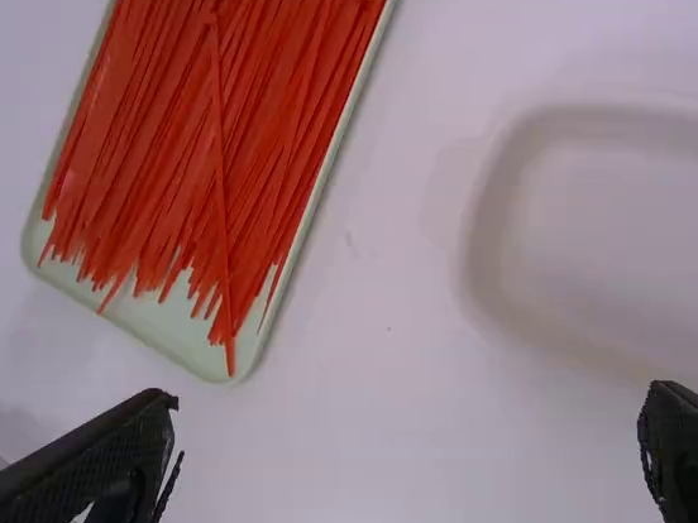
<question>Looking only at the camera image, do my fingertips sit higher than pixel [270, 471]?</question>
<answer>Yes.</answer>
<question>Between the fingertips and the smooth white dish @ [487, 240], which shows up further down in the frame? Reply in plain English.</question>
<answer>In the frame, the fingertips appear further down.</answer>
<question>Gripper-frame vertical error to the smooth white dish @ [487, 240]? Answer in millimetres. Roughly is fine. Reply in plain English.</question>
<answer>It's 55 millimetres down in the gripper's frame.</answer>
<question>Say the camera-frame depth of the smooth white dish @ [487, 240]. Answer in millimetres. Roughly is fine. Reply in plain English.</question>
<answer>The depth is 283 millimetres.</answer>
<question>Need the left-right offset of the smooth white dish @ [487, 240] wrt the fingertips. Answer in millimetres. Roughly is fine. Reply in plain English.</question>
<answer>From here, 45 millimetres right.</answer>
